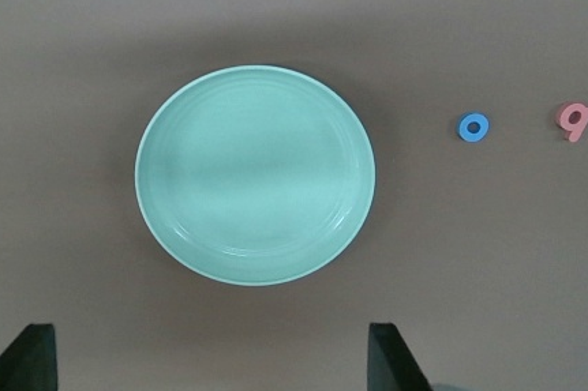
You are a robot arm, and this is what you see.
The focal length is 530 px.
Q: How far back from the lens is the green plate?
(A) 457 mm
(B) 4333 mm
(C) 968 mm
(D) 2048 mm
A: (A) 457 mm
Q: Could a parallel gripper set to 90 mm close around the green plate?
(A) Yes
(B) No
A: (B) No
